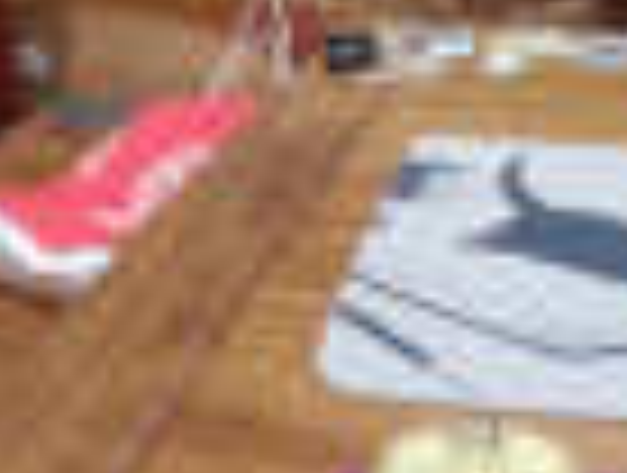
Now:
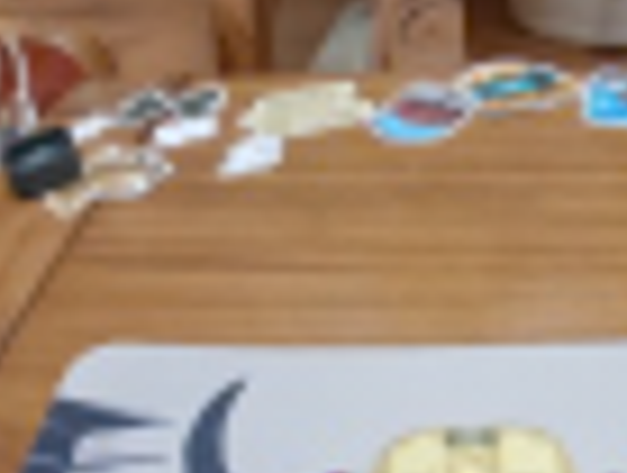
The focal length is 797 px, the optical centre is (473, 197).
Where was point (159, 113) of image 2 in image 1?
[426, 37]
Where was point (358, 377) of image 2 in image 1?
[594, 158]
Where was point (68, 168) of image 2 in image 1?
[372, 59]
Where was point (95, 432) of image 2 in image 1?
[435, 173]
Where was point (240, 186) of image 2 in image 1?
[498, 77]
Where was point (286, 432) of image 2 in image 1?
[556, 175]
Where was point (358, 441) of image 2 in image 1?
[599, 181]
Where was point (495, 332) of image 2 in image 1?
out of view
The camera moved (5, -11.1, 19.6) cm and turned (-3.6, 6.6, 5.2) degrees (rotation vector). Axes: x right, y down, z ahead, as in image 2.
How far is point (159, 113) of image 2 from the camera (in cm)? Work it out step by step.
Same point in image 1: (426, 37)
Lens distortion: too large to triangulate
Estimated depth ≈ 41.1 cm
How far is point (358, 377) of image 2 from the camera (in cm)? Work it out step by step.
Same point in image 1: (594, 158)
Lens distortion: small
Corrected for the turn = (594, 158) rotated by (3.6, -6.6, -5.2) degrees = (496, 102)
Parallax in y = 102 - 377 = -275 px
Pixels from centre = 102 - 197 = -95 px
Depth = (focal length × move down - pixels from centre × move ahead) / parallax = (797 × (-11.1) - (-95) × 19.6) / (-275) = (-8846.7 - (-1862)) / (-275) = -6984.7 / (-275) = 25.4 cm
